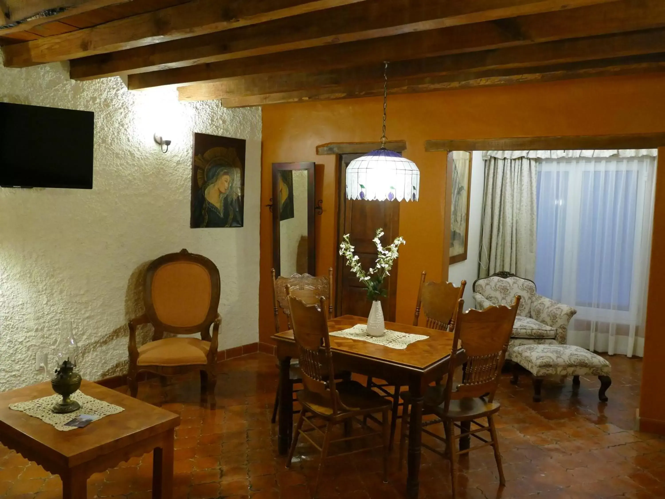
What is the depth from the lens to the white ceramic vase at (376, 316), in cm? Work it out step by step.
Edges: (376, 300), (376, 336)
True size across the line of sight ≈ 22.1 cm
Size in the image = 336 - 300 = 36 px
Focal length ≈ 540 px
Distance from the camera = focal length · true size / size in the image = 540 · 22.1 / 36 = 331.5 cm
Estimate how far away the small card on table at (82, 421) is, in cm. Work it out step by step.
Edges: (64, 425), (97, 416)
True size across the line of sight ≈ 15.3 cm
Size in the image = √((97 - 64)² + (425 - 416)²) = 34 px
Distance from the camera = focal length · true size / size in the image = 540 · 15.3 / 34 = 243.0 cm
